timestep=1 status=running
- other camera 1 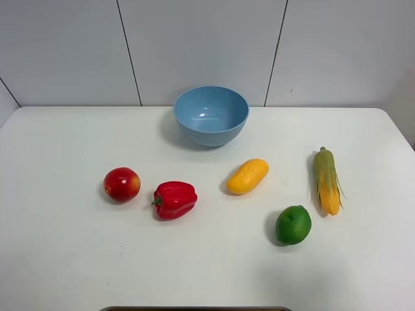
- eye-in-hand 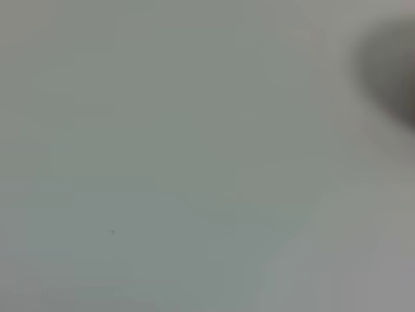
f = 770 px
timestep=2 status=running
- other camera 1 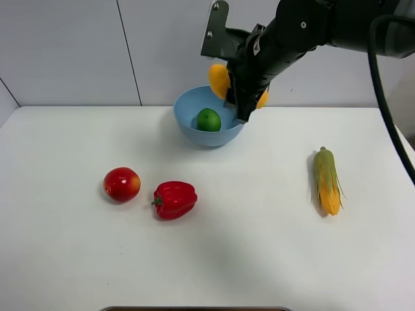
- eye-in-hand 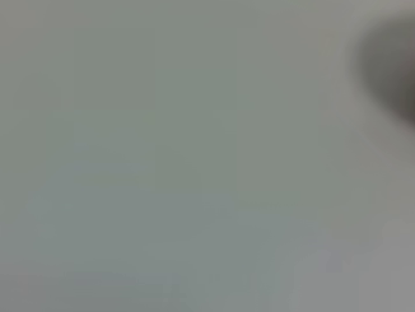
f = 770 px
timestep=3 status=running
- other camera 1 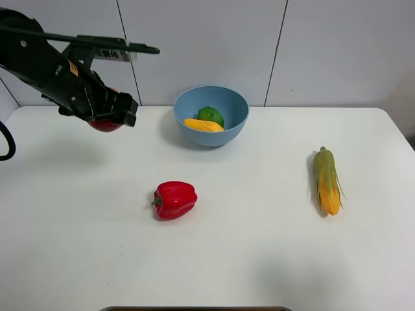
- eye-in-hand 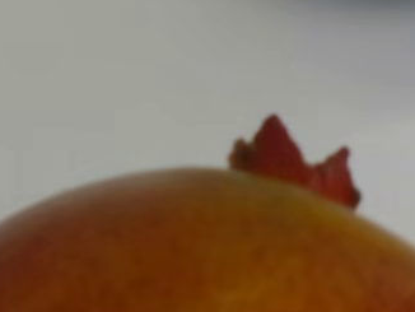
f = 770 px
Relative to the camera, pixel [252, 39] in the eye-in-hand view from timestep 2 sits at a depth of 43cm.
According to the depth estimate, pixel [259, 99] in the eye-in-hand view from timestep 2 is 41cm from the camera.
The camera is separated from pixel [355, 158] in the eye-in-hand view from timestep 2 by 39cm.
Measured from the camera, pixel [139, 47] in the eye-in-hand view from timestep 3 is 29cm away.
